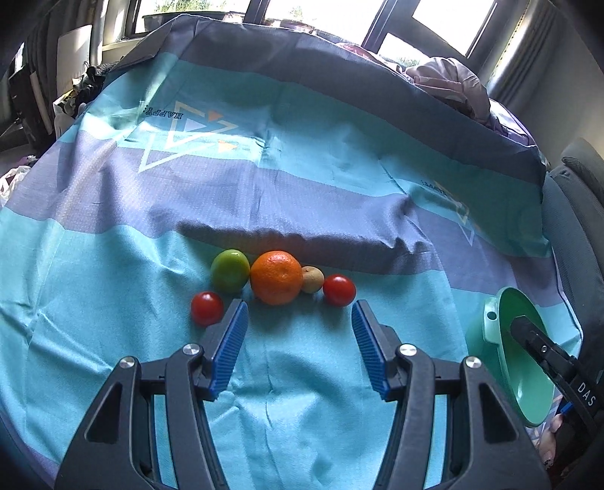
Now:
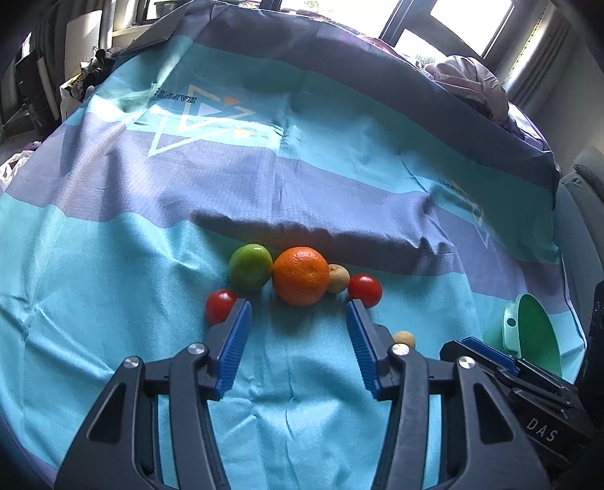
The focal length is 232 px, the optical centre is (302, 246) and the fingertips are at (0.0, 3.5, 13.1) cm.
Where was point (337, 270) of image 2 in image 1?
[311, 271]
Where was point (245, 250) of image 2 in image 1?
[224, 255]
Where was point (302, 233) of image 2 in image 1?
[277, 239]
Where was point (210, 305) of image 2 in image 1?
[194, 305]
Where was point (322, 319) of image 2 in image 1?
[299, 318]
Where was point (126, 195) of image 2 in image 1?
[119, 209]
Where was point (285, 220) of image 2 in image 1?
[261, 227]
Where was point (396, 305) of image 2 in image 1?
[373, 304]
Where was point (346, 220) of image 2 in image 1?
[321, 225]
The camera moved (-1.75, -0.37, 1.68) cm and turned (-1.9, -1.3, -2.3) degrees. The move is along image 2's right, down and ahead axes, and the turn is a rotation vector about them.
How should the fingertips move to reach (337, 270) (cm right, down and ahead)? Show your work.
Same point in image 1: (311, 271)
Lens distortion: small
Without the rotation = (311, 271) rotated by (1.9, 1.3, 2.3) degrees = (315, 264)
Shift in x = 315 - 337 = -22 px
Pixels from centre = 315 - 302 = 13 px
Depth = (focal length * move right - pixels from centre * move ahead) / shift = (232 * (-1.75) - 13 * 1.68) / (-22) = (-406 - 21.84) / (-22) = -427.84 / (-22) = 19.4 cm
Right of the camera = (x - centre x) * depth / focal length = (337 - 302) * 19.4 / 232 = 2.9 cm
Down from the camera = (y - centre y) * depth / focal length = (270 - 246) * 19.4 / 232 = 2.0 cm
From the fingertips = (right, down, depth) - fingertips = (2.9, 2.0, 19.4) - (0.0, 3.5, 13.1) = (2.9, -1.5, 6.3) cm
Would the fingertips close on that exact spot? no
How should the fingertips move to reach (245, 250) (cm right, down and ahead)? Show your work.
Same point in image 1: (224, 255)
Lens distortion: too large to triangulate
Estimated depth: about 15.6 cm
Right of the camera = (x - centre x) * depth / focal length = (245 - 302) * 15.6 / 232 = -3.8 cm
Down from the camera = (y - centre y) * depth / focal length = (250 - 246) * 15.6 / 232 = 0.3 cm
From the fingertips = (right, down, depth) - fingertips = (-3.8, 0.3, 15.6) - (0.0, 3.5, 13.1) = (-3.8, -3.2, 2.5) cm
Would the fingertips close on that exact spot? no
